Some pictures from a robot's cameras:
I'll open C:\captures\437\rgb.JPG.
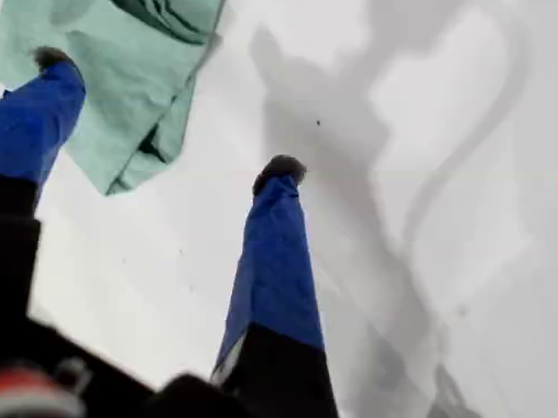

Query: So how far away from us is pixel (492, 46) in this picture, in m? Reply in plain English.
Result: That's 0.265 m.
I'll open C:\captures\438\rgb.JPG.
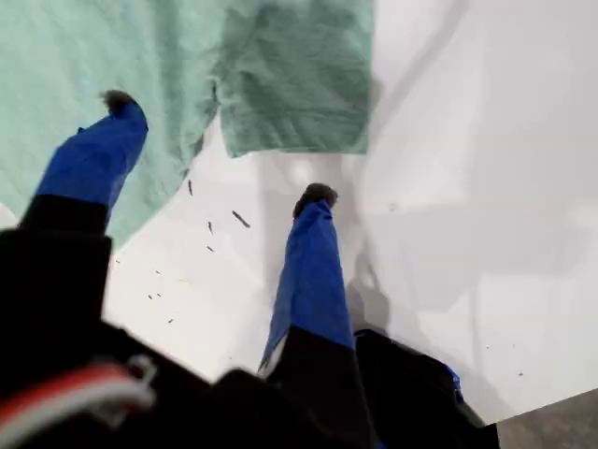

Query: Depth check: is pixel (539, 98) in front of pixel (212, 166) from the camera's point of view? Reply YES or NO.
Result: YES
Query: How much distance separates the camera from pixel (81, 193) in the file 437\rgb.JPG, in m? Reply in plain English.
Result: About 0.406 m.
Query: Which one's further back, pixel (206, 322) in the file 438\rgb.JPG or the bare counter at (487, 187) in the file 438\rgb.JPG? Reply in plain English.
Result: Farther: pixel (206, 322) in the file 438\rgb.JPG
